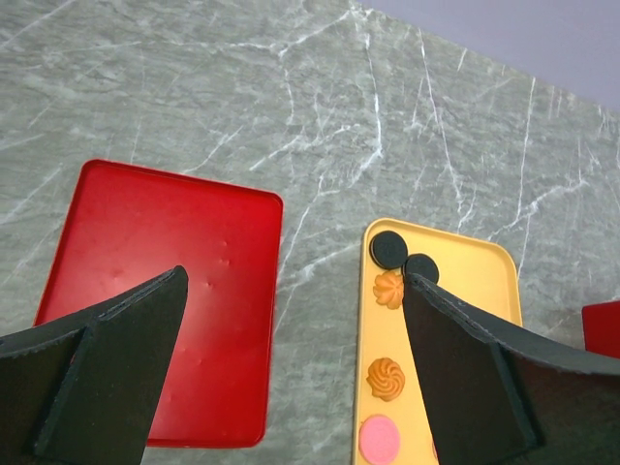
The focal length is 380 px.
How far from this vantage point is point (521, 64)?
66.2cm

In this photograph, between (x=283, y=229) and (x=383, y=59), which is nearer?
(x=283, y=229)

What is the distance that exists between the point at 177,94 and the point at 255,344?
0.944 ft

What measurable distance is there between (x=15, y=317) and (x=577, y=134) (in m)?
0.837

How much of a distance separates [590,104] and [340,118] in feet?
1.781

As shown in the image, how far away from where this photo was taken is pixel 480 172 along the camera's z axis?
54.7cm

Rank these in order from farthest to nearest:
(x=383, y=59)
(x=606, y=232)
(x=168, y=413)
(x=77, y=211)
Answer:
(x=606, y=232) > (x=383, y=59) > (x=77, y=211) > (x=168, y=413)

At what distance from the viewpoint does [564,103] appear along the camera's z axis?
0.679 meters

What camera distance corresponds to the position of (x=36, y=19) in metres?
0.400

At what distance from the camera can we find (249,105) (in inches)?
17.84

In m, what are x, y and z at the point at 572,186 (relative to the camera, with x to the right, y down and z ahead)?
(0.428, -0.079, 0.609)

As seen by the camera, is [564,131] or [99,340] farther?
[564,131]

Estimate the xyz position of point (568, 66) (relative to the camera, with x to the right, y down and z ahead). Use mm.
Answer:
(456, -296, 658)

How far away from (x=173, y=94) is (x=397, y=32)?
0.368 m

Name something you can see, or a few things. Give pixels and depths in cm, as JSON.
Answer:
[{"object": "red tray", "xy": [208, 300], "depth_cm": 36.5}, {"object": "yellow tray", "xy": [466, 263], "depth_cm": 48.0}]

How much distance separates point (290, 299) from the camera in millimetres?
392

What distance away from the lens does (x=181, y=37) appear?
0.453m

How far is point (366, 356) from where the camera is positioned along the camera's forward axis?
1.301 ft
